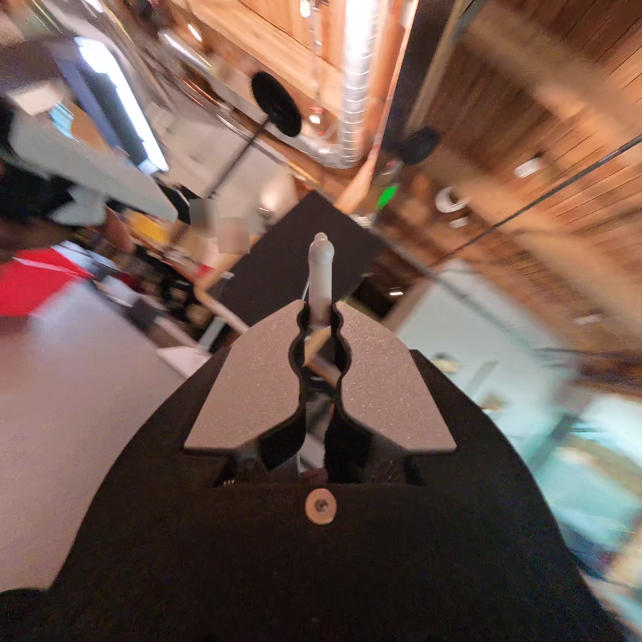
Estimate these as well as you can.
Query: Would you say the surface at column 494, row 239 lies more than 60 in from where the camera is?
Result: Yes.
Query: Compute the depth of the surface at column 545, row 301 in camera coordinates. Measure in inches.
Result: Approx. 166.8 in.
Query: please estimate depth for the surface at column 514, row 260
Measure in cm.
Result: Approx. 397.0 cm.
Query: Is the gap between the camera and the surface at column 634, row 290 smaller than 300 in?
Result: Yes.
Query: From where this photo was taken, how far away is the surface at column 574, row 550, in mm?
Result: Approx. 2807 mm.
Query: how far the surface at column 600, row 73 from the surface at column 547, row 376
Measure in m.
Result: Approx. 4.604 m.
